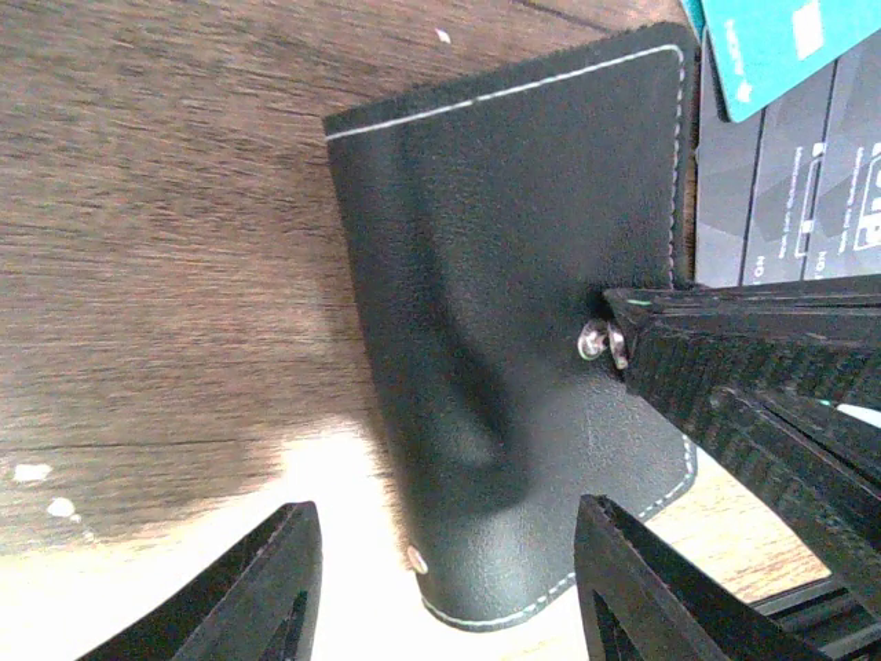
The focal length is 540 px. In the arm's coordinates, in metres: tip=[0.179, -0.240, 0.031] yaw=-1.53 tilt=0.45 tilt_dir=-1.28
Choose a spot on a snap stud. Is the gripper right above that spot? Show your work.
Snap stud: at (592, 340)
Spot straight below the gripper: (427, 501)
Gap right in the picture ≈ 0.035 m
Gap up in the picture ≈ 0.028 m
Picture right, in the arm's axes = (cos(yaw), sin(yaw)) = (cos(-1.53), sin(-1.53)) = (0.041, -0.999)
Picture up, in the arm's axes = (-sin(yaw), cos(yaw)) = (0.999, 0.041)
Move = gap right × picture right + gap up × picture up = 0.035 × (0.041, -0.999) + 0.028 × (0.999, 0.041) = (0.029, -0.034) m
Goal = tip + move = (0.179, -0.240) + (0.029, -0.034) = (0.208, -0.274) m
Length of the move = √(0.029² + (-0.034)²) = 0.045 m
Lined up (within 0.02 m)? 0.045 ≥ 0.02, so no
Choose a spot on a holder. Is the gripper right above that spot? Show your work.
Holder: at (496, 317)
Spot straight below the gripper: (427, 501)
Gap right in the picture ≈ 0.012 m
Gap up in the picture ≈ 0.037 m
Picture right, in the arm's axes = (cos(yaw), sin(yaw)) = (cos(-1.53), sin(-1.53)) = (0.041, -0.999)
Picture up, in the arm's axes = (-sin(yaw), cos(yaw)) = (0.999, 0.041)
Move = gap right × picture right + gap up × picture up = 0.012 × (0.041, -0.999) + 0.037 × (0.999, 0.041) = (0.037, -0.010) m
Goal = tip + move = (0.179, -0.240) + (0.037, -0.010) = (0.216, -0.250) m
Length of the move = √(0.037² + (-0.010)²) = 0.038 m
Lined up (within 0.02 m)? 0.038 ≥ 0.02, so no
